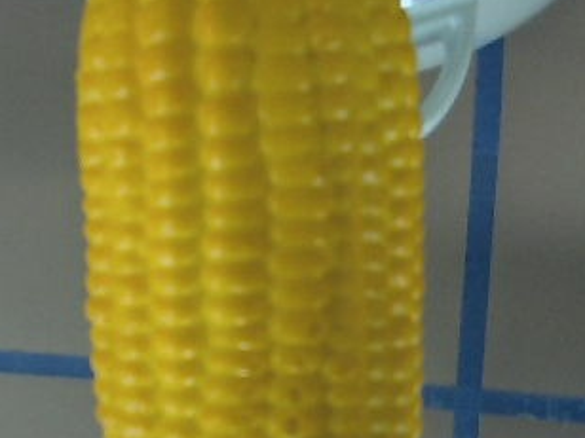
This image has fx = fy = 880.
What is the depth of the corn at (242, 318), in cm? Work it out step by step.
True size: about 4.5 cm
Opposite edges: (90, 318), (420, 318)
Size in the image = 420 - 90 = 330 px
Distance = focal length * true size / size in the image = 880 * 4.5 / 330 = 12.0 cm
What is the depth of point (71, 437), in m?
0.382
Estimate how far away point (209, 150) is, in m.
0.110
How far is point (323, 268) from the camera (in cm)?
11.2
